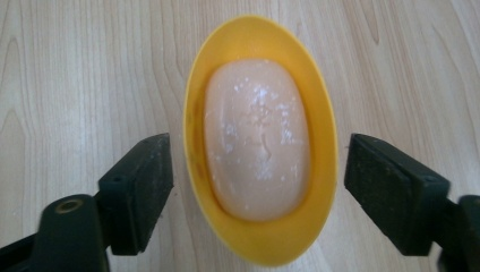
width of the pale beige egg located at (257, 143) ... 2.1 in
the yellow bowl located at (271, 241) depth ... 4.9 in
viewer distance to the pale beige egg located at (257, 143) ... 5.0 in
